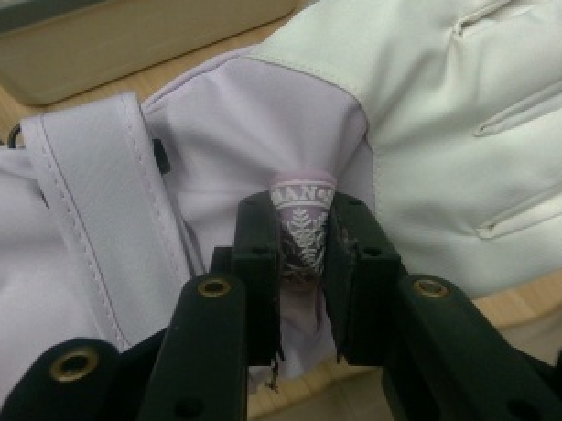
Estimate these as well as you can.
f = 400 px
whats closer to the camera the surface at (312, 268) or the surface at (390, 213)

Going with the surface at (312, 268).

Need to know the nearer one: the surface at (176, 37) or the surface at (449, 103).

The surface at (449, 103) is closer.

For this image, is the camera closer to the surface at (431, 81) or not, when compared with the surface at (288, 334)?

no

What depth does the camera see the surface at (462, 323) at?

The surface at (462, 323) sits about 65 millimetres away.

